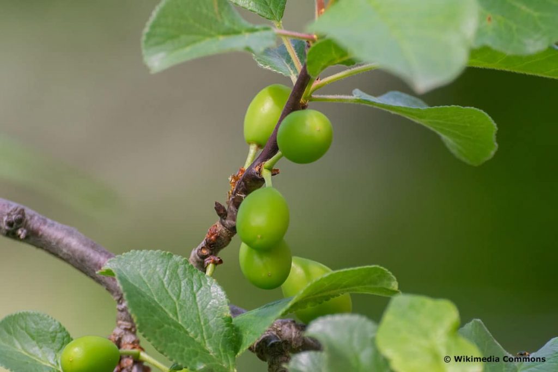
Tell me the distance from the camera to the unripe green plum near column 304, row 279. (in centimetres) 34.5 cm
How far does the green leaf near column 316, row 297 lie from the point of view of this shot (centimetres)? 30.3 cm
how far away is the point at column 264, row 278 from the point at column 462, row 119
(in centimetres) 8.8 cm
Which one is farther, camera-wise: the point at column 396, row 34 or the point at column 264, row 278? the point at column 264, row 278
What is the depth value of the point at column 444, row 126 (centimetres)? 32.9 cm
how far is the green leaf near column 316, row 297 from the unripe green plum near column 304, row 279 in real life
(in centimetres) 4.2 cm
